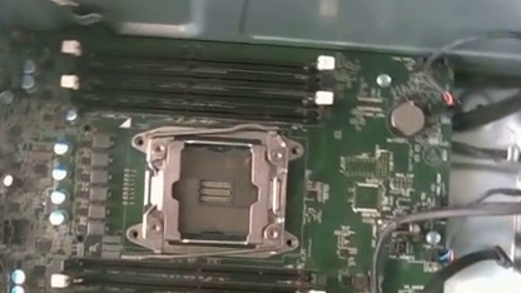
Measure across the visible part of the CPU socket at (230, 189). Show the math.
True size ≈ 8.4 cm
Opposite edges: (145, 188), (285, 191)
Size in the image = √((285 - 145)² + (191 - 188)²) = 140 px
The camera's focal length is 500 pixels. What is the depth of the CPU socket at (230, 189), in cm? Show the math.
Distance = focal length · true size / size in the image = 500 · 8.4 / 140 = 30.0 cm
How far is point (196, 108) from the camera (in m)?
0.299
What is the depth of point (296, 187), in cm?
30.1
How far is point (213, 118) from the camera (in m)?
0.300
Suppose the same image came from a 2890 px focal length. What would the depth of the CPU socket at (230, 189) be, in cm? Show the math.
Distance = focal length · true size / size in the image = 2890 · 8.4 / 140 = 173.4 cm
